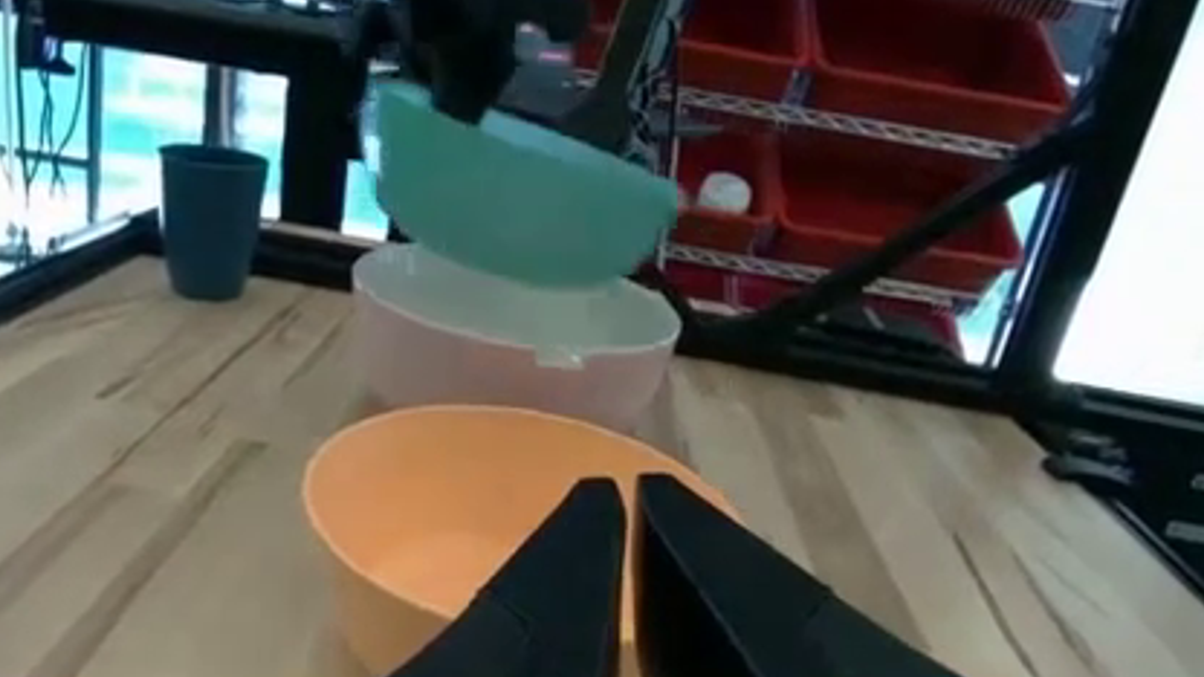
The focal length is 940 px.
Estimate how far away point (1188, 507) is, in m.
0.723
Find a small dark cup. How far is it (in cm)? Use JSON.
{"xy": [206, 218], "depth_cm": 68.3}
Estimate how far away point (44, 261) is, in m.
0.673
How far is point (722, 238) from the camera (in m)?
2.215
